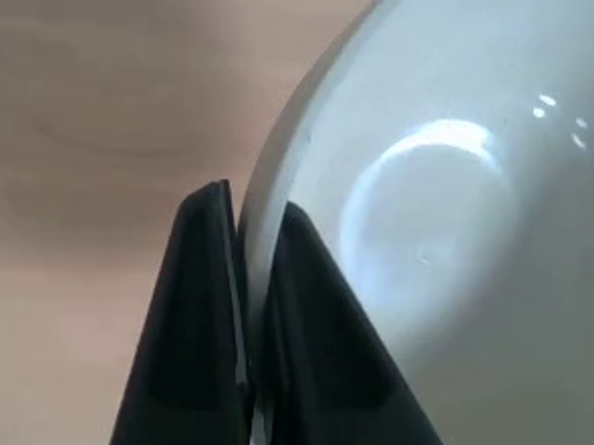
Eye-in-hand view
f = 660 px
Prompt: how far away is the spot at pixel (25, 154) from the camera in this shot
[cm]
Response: 21.6 cm

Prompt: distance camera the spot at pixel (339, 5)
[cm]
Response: 29.2 cm

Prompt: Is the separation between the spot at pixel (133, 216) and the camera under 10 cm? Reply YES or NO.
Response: NO

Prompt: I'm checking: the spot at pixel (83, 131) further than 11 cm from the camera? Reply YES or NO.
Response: YES

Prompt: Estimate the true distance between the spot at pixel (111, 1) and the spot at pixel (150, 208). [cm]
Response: 7.7 cm

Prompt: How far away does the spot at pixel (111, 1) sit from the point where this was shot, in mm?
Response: 235 mm

